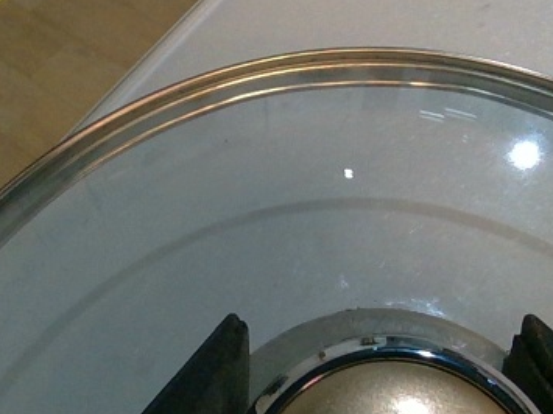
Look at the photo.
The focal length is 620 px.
What's the front-to-back distance from the spot at (130, 111) to the spot at (206, 19), relative to the camera? A rough figure will do. 7 centimetres
Depth estimate for the spot at (260, 291), please. A rough figure will do. 18 centimetres
Guess how far the spot at (126, 315) is from the lens. A rough figure will do. 18 centimetres
